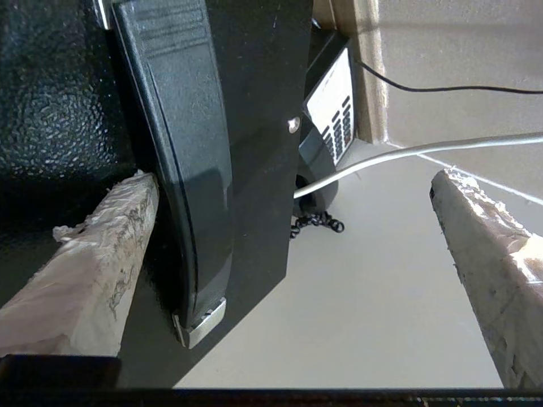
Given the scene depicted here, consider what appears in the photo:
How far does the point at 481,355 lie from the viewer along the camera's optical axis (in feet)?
1.367

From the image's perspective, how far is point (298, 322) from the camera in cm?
49.5

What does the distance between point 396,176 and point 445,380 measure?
270mm

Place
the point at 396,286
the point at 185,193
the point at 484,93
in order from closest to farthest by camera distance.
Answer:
1. the point at 185,193
2. the point at 484,93
3. the point at 396,286

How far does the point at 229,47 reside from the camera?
0.449 feet

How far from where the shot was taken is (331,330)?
1.565 ft

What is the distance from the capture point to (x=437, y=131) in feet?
1.522

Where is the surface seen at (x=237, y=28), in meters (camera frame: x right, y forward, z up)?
(-0.013, 0.138, 0.066)

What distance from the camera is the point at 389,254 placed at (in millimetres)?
494

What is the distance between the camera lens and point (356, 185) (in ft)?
1.803

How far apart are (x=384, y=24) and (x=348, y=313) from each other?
0.342 m

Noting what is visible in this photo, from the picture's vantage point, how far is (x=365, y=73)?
43.2 cm

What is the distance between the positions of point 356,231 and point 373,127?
5.92 inches

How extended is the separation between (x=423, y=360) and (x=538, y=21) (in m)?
0.359

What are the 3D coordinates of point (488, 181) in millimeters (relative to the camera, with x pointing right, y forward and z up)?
(291, 493, 30)

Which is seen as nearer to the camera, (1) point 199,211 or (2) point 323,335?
(1) point 199,211

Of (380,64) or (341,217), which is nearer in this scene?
(380,64)

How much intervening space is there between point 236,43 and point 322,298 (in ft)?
1.360

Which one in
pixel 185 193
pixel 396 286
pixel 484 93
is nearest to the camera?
pixel 185 193

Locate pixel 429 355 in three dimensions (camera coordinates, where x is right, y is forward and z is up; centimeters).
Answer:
(18.6, 43.2, -17.9)

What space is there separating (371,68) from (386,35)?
49 millimetres

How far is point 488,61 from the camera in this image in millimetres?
333
